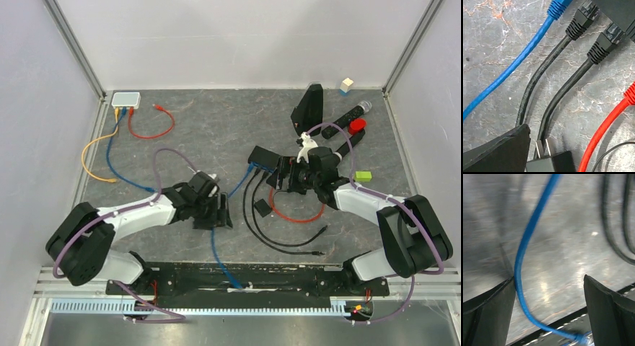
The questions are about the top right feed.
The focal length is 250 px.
- depth to the spot at x=514, y=57: 27 cm
- camera distance the spot at x=470, y=23 minus the spot at x=577, y=5: 10 cm
- camera range to the spot at x=584, y=20: 20 cm
- dist the spot at x=514, y=57 to the spot at x=514, y=98: 4 cm
- further back: the spot at x=524, y=151 or the spot at x=569, y=81: the spot at x=569, y=81
- lens-to-spot at x=514, y=98 distance: 27 cm
